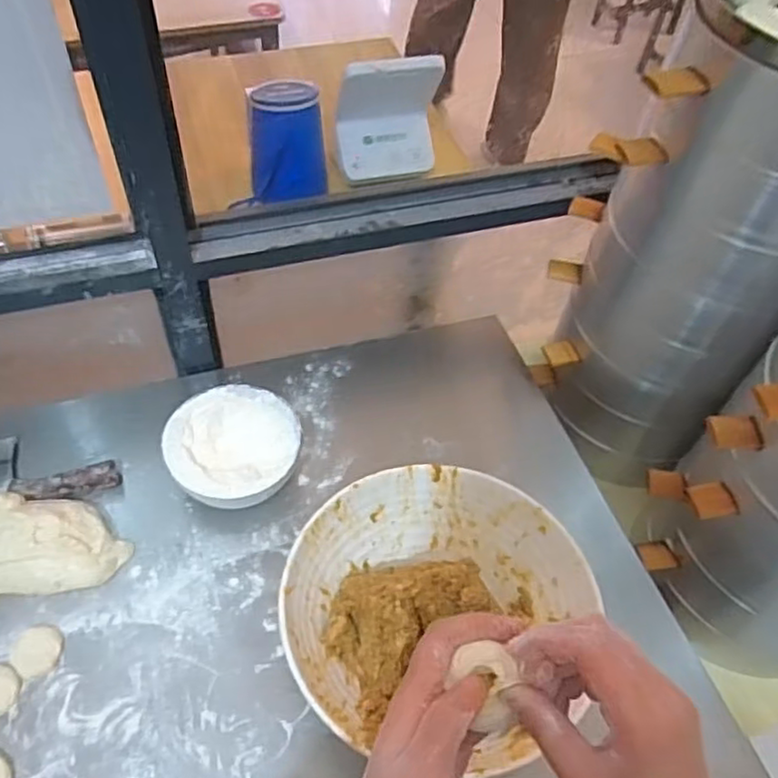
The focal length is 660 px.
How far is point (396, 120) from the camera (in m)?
0.734
